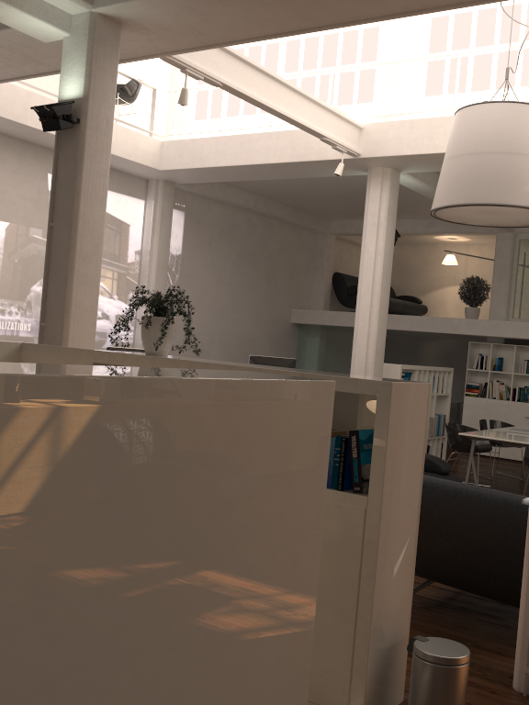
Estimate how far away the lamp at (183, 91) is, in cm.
902.6
